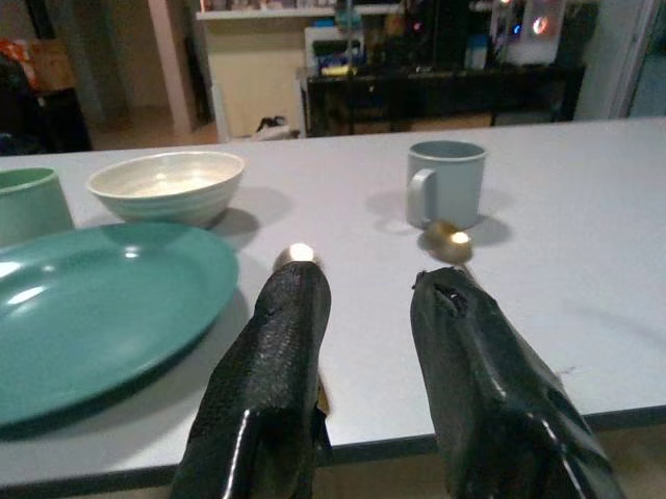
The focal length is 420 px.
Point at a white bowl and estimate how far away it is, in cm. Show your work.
Position in the image: (167, 184)
Opposite edges: (89, 178), (234, 192)
Size in the image = √((234 − 89)² + (192 − 178)²) = 146 px
True size ≈ 15.7 cm
Depth = focal length × true size ÷ size in the image = 420 × 15.7 ÷ 146 = 45.2 cm
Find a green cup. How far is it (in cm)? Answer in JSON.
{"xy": [25, 205], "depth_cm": 36.5}
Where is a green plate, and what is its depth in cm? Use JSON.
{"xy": [93, 311], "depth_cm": 31.4}
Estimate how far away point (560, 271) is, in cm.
36.0
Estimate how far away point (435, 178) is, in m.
0.406
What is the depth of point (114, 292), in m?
0.334
